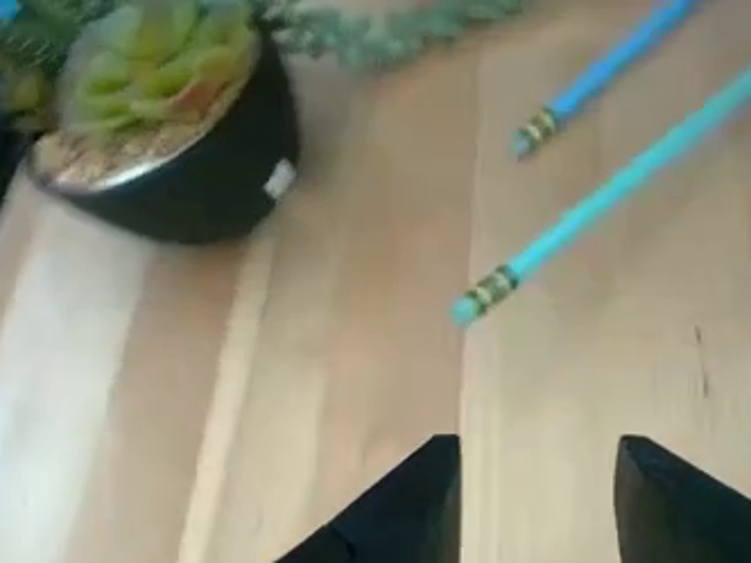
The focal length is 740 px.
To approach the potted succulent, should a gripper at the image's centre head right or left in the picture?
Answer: Left.
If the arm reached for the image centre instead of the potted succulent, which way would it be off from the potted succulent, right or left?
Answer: Right.
